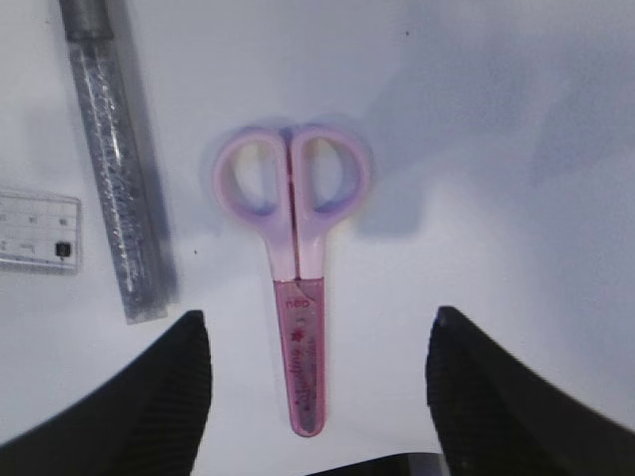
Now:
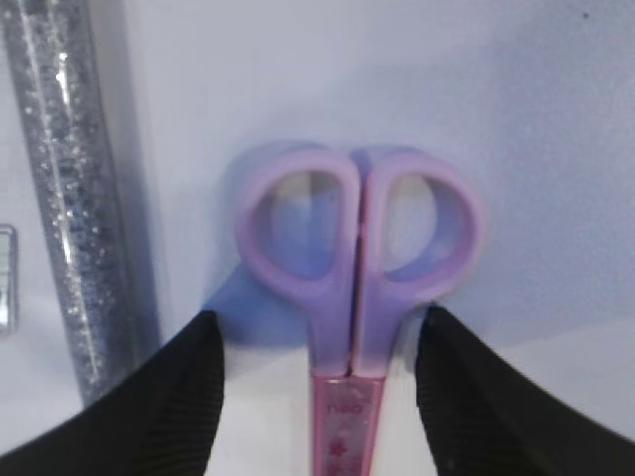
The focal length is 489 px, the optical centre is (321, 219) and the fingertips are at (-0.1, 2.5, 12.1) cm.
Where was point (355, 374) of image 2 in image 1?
[302, 278]
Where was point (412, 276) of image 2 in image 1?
[331, 209]
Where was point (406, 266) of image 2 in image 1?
[328, 202]
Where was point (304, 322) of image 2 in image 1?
[264, 245]
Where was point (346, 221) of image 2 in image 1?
[280, 173]
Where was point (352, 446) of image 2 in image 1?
[307, 332]
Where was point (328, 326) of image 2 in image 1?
[278, 244]
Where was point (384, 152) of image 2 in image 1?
[300, 126]
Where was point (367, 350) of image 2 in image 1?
[307, 260]
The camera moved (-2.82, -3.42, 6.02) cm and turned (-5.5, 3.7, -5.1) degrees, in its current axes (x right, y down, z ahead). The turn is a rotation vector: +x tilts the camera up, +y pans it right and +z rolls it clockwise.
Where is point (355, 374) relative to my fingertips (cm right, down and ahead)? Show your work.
Match in image 1: (302, 278)
Lens distortion: small
Without the rotation = (302, 278) rotated by (5.5, -3.7, 5.1) degrees = (267, 228)
Shift in y = 228 − 374 = -146 px
Pixels from centre = 228 − 219 = 9 px
Depth = (focal length × move down − pixels from centre × move ahead) / shift = (489 × (-3.42) − 9 × 6.02) / (-146) = (-1672.38 − 54.18) / (-146) = -1726.56 / (-146) = 11.8 cm
Right of the camera = (x − centre x) × depth / focal length = (355 − 321) × 11.8 / 489 = 0.8 cm
Down from the camera = (y − centre y) × depth / focal length = (374 − 219) × 11.8 / 489 = 3.7 cm
Offset = (right, down, depth) − fingertips = (0.8, 3.7, 11.8) − (-0.1, 2.5, 12.1) = (0.9, 1.2, -0.3) cm
Would closing now pinch that exact spot? yes
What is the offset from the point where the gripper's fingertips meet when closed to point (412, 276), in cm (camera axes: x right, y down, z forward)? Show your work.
Match in image 1: (331, 209)
Lens distortion: small
Without the rotation = (331, 209) rotated by (5.5, -3.7, 5.1) degrees = (302, 161)
Shift in y = 161 − 276 = -115 px
Pixels from centre = 161 − 219 = -58 px
Depth = (focal length × move down − pixels from centre × move ahead) / shift = (489 × (-3.42) − (-58) × 6.02) / (-115) = (-1672.38 − (-349.16)) / (-115) = -1323.22 / (-115) = 11.5 cm
Right of the camera = (x − centre x) × depth / focal length = (412 − 321) × 11.5 / 489 = 2.1 cm
Down from the camera = (y − centre y) × depth / focal length = (276 − 219) × 11.5 / 489 = 1.3 cm
Offset = (right, down, depth) − fingertips = (2.1, 1.3, 11.5) − (-0.1, 2.5, 12.1) = (2.2, -1.2, -0.6) cm
Would closing now pinch that exact spot? maybe
